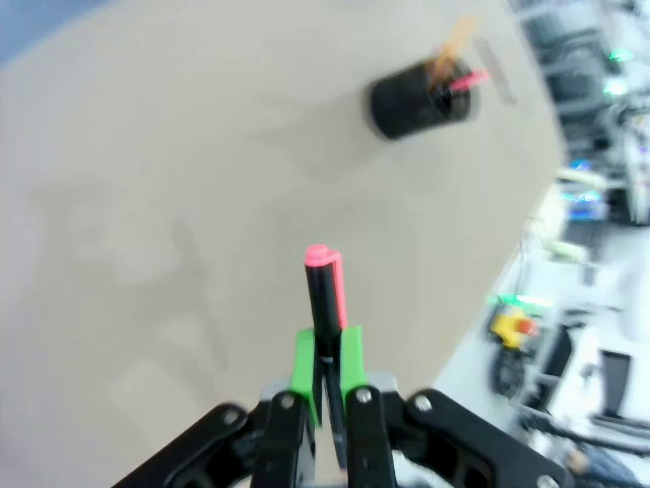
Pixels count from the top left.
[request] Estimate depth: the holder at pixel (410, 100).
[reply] About 35.6 cm
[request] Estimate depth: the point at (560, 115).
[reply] About 207.5 cm
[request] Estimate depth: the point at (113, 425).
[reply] About 26.6 cm
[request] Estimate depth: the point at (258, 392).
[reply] About 34.9 cm
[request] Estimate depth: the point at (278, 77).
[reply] About 34.4 cm
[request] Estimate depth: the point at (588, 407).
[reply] About 109.5 cm
